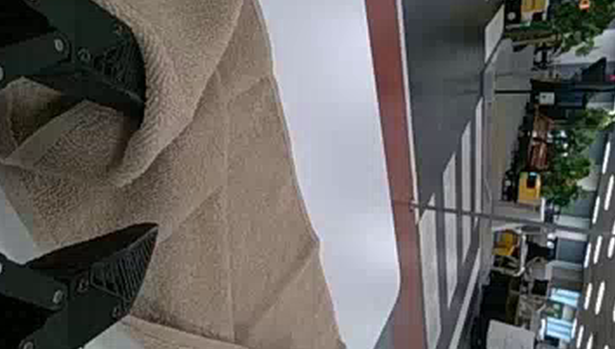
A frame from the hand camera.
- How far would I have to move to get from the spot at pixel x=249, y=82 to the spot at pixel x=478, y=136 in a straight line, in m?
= 6.25
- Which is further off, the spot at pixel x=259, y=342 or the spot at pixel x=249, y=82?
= spot at pixel x=259, y=342
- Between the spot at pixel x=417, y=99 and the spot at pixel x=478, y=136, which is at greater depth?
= spot at pixel x=478, y=136
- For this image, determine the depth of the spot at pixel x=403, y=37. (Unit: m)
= 3.01
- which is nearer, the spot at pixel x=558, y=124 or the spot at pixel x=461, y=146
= spot at pixel x=461, y=146
